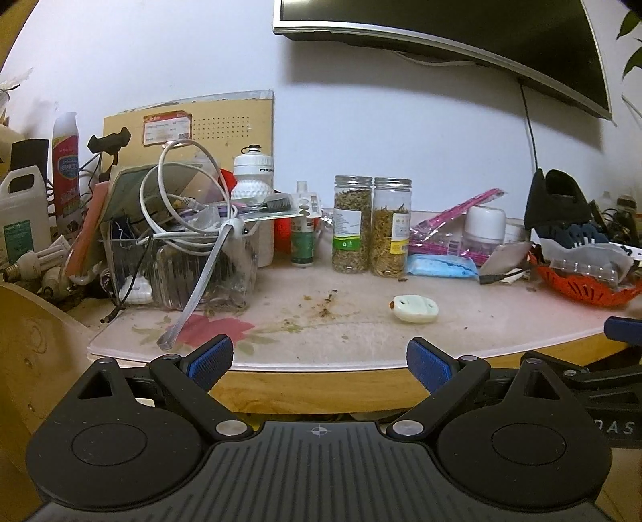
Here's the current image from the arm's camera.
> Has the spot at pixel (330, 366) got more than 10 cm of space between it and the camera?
yep
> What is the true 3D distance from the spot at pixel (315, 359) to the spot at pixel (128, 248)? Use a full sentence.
The spot at pixel (315, 359) and the spot at pixel (128, 248) are 23.4 cm apart.
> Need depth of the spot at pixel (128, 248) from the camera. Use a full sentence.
Relative to the camera, the spot at pixel (128, 248) sits at a depth of 28.3 cm.
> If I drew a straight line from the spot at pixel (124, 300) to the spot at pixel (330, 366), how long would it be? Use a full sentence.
As the crow flies, the spot at pixel (124, 300) to the spot at pixel (330, 366) is 24.0 cm.
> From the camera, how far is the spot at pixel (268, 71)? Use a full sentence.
The distance between the lens and the spot at pixel (268, 71) is 52.1 cm.
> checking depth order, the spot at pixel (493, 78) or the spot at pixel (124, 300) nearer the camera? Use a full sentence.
Comparing the spot at pixel (493, 78) and the spot at pixel (124, 300), the smaller distance from the camera belongs to the spot at pixel (124, 300).
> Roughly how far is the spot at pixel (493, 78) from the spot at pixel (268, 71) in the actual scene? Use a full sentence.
A string stretched from the spot at pixel (493, 78) to the spot at pixel (268, 71) would measure 53.6 cm.
